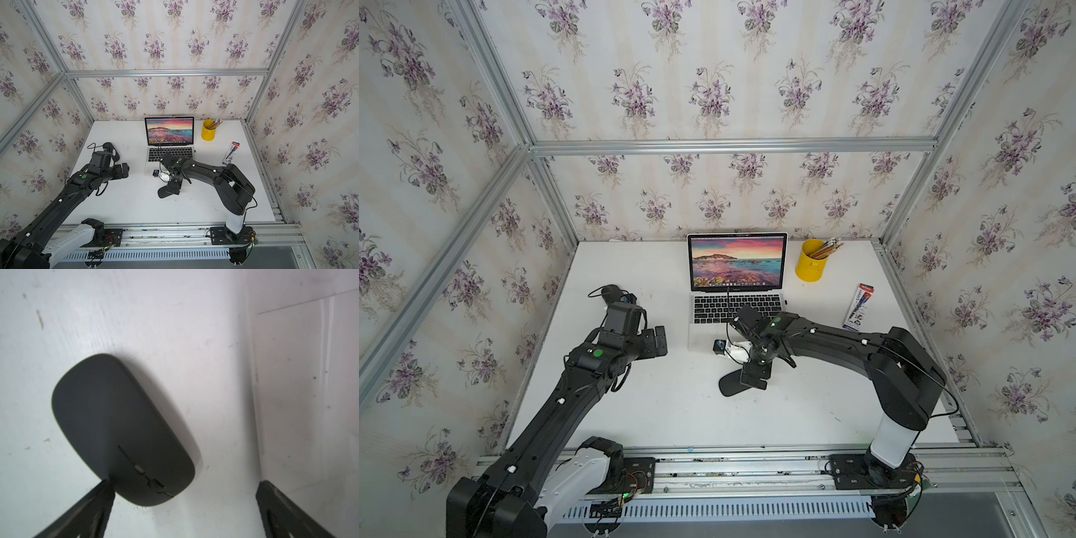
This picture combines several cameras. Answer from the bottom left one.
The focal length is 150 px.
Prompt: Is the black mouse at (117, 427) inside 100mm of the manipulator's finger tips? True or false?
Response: True

